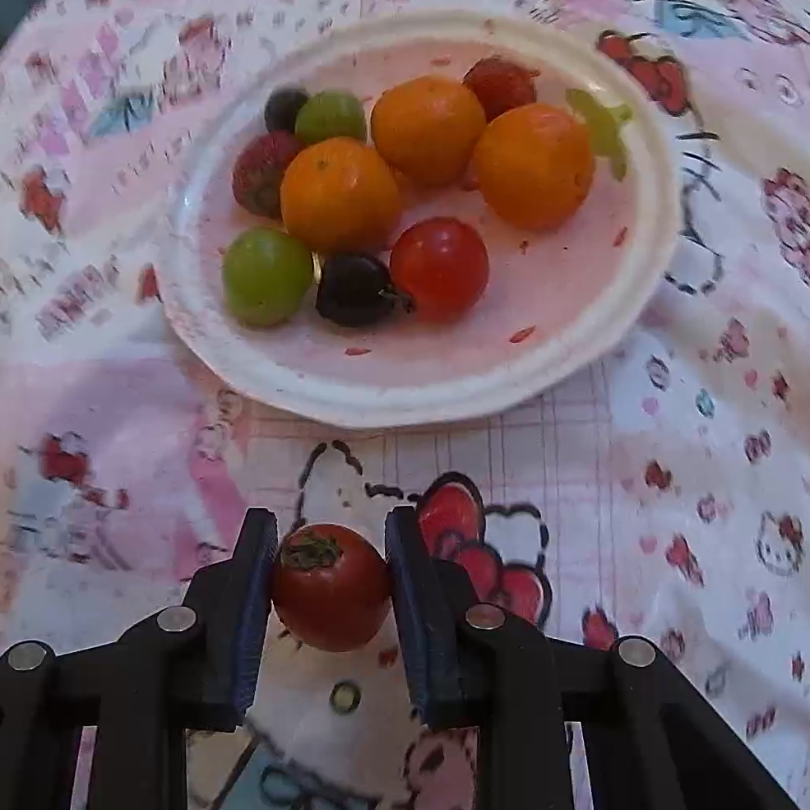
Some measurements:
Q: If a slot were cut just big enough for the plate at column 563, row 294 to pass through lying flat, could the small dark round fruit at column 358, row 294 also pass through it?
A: yes
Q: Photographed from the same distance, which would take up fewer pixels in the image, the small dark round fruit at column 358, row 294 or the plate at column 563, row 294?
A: the small dark round fruit
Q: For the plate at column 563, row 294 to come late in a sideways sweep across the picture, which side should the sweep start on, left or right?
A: left
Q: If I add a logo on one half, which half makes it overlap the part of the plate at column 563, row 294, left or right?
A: right
